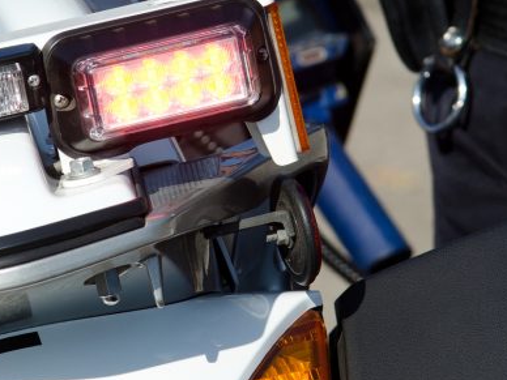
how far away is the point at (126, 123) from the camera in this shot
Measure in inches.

39.4 in

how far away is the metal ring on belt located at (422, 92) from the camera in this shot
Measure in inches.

59.4 in

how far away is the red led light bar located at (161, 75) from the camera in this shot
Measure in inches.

39.5 in

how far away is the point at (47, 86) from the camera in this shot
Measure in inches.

39.4 in

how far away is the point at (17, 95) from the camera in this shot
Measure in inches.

39.4 in

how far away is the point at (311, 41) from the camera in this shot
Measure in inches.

61.7 in

